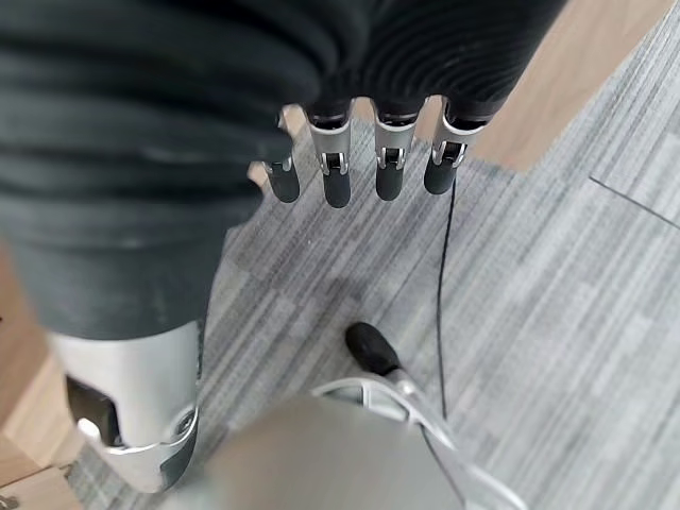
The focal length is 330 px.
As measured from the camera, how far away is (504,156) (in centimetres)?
54.2

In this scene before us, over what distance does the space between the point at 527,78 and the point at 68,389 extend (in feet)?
1.643

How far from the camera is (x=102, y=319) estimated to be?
55 mm

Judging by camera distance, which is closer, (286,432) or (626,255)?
(286,432)

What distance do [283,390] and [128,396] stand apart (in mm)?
585

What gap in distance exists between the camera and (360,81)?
75 millimetres

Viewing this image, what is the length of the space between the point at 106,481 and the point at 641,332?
3.204ft

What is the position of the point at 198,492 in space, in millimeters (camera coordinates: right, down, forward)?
(-63, 112, 169)

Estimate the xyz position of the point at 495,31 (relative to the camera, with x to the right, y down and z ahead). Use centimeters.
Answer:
(3.2, -4.5, 6.3)

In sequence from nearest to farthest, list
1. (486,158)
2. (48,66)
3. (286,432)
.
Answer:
1. (48,66)
2. (286,432)
3. (486,158)

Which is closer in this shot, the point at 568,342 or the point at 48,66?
the point at 48,66

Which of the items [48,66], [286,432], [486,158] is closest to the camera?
[48,66]

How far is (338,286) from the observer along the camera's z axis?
0.627 meters

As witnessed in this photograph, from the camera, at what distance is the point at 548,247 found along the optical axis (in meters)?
0.595

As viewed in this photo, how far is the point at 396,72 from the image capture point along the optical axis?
7.2 centimetres

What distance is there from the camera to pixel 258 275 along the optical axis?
2.111 ft

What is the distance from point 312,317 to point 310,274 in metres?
0.080

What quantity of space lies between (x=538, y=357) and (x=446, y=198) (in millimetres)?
320

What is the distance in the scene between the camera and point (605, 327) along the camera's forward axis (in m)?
0.570

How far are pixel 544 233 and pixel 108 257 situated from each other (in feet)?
2.286

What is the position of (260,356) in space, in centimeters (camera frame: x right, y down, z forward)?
(-11.8, 16.3, 62.7)

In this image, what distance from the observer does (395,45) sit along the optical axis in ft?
0.205
